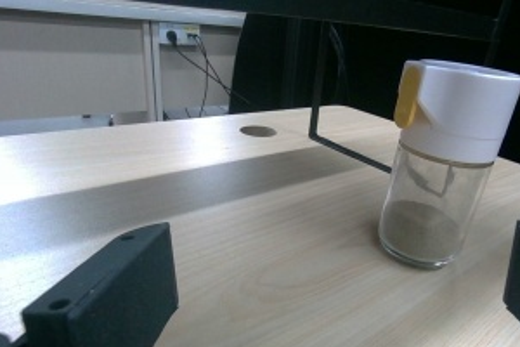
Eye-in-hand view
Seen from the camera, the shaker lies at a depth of nineteen centimetres.
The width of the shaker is five centimetres.
